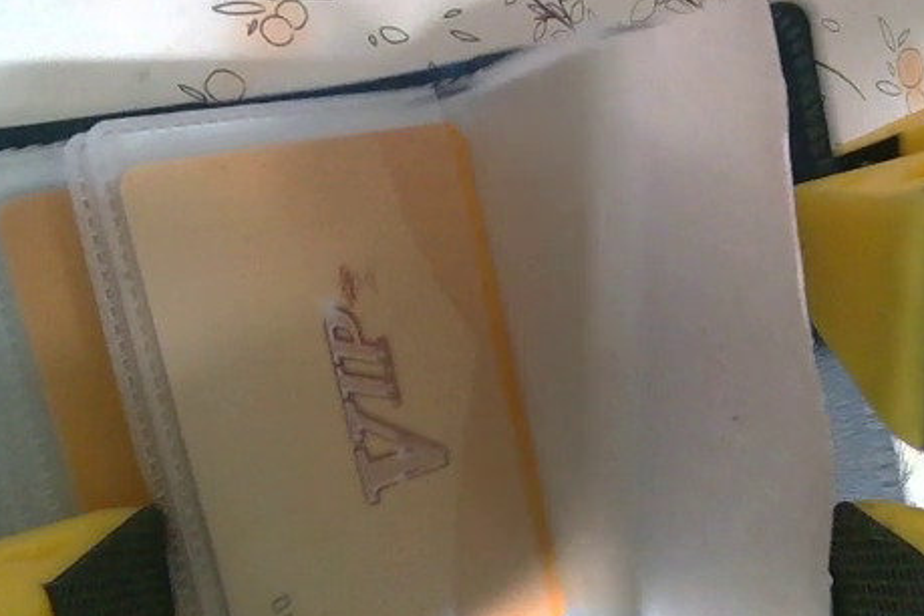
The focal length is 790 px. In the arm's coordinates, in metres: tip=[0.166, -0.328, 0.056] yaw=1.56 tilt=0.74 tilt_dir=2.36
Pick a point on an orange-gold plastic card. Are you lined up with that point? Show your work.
Orange-gold plastic card: at (335, 435)
Where the gripper would land, going straight down: (424, 508)
Offset right in the picture: about -0.014 m
Offset up in the picture: about 0.011 m
Picture right, in the arm's axes = (cos(yaw), sin(yaw)) = (cos(1.56), sin(1.56)) = (0.011, 1.000)
Picture up, in the arm's axes = (-sin(yaw), cos(yaw)) = (-1.000, 0.011)
Move = offset right * picture right + offset up * picture up = -0.014 * (0.011, 1.000) + 0.011 * (-1.000, 0.011) = (-0.011, -0.014) m
New position = tip + move = (0.166, -0.328) + (-0.011, -0.014) = (0.155, -0.342) m
Distance to move = sqrt((-0.011)^2 + (-0.014)^2) = 0.018 m
Lined up (within 0.02 m)? 0.018 < 0.02, so yes
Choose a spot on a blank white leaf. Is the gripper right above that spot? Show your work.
Blank white leaf: at (675, 333)
Where the gripper would land, going straight down: (424, 508)
Offset right in the picture: about 0.022 m
Offset up in the picture: about 0.024 m
Picture right, in the arm's axes = (cos(yaw), sin(yaw)) = (cos(1.56), sin(1.56)) = (0.011, 1.000)
Picture up, in the arm's axes = (-sin(yaw), cos(yaw)) = (-1.000, 0.011)
Move = offset right * picture right + offset up * picture up = 0.022 * (0.011, 1.000) + 0.024 * (-1.000, 0.011) = (-0.024, 0.022) m
New position = tip + move = (0.166, -0.328) + (-0.024, 0.022) = (0.142, -0.306) m
Distance to move = sqrt((-0.024)^2 + 0.022^2) = 0.033 m
Lined up (within 0.02 m)? 0.033 >= 0.02, so no
